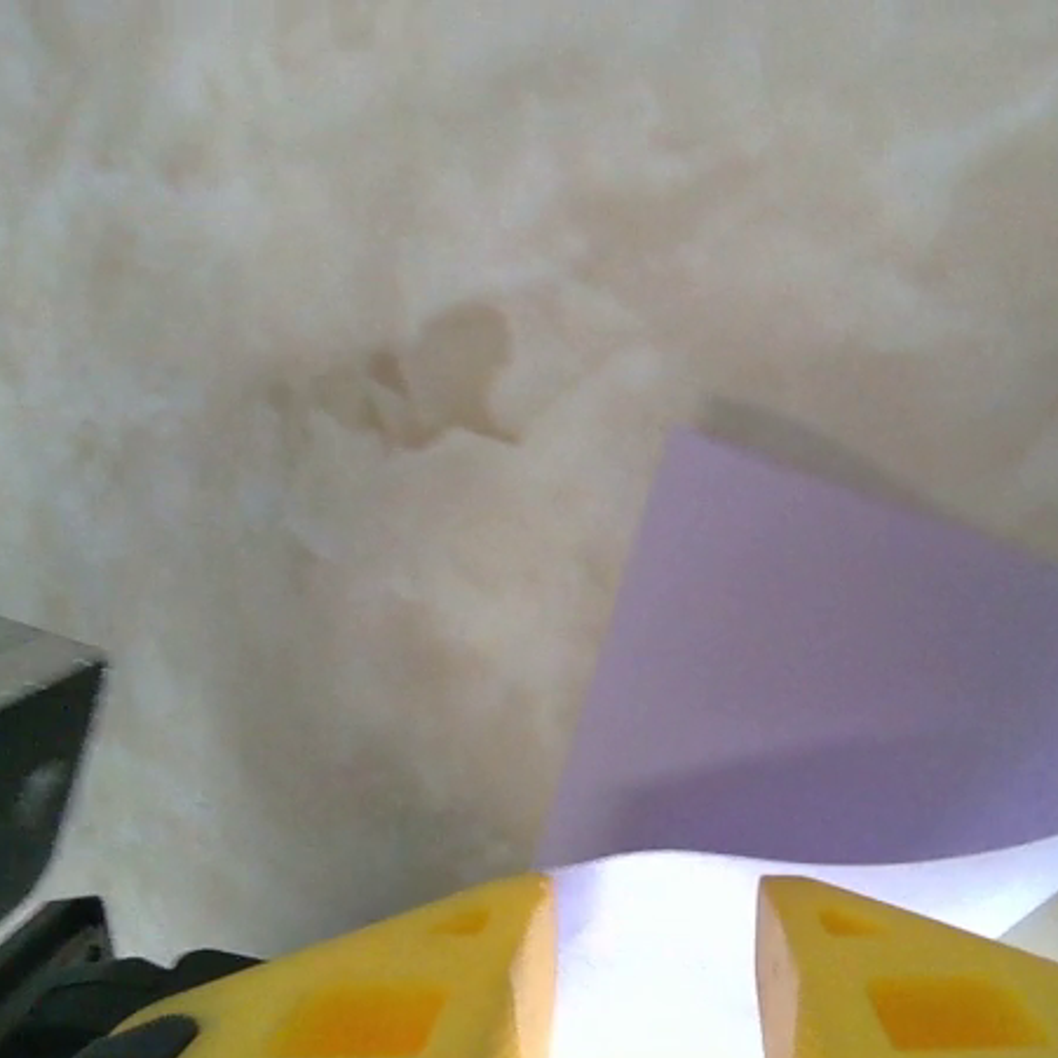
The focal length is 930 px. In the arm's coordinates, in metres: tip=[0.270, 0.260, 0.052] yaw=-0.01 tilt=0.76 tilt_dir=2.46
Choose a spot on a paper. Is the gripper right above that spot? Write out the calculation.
Paper: pixel (852, 693)
Spot straight below the gripper: (839, 828)
Offset right in the image ≈ 0.002 m
Offset up in the image ≈ 0.019 m
Image right, in the arm's axes = (cos(yaw), sin(yaw)) = (cos(-0.01), sin(-0.01)) = (1.000, -0.010)
Image up, in the arm's axes = (-sin(yaw), cos(yaw)) = (0.010, 1.000)
Move = offset right · image right + offset up · image up = 0.002 · (1.000, -0.010) + 0.019 · (0.010, 1.000) = (0.002, 0.019) m
Goal = tip + move = (0.270, 0.260) + (0.002, 0.019) = (0.272, 0.279) m
Length of the move = √(0.002² + 0.019²) = 0.019 m
Lined up (within 0.02 m)? 0.019 < 0.02, so yes
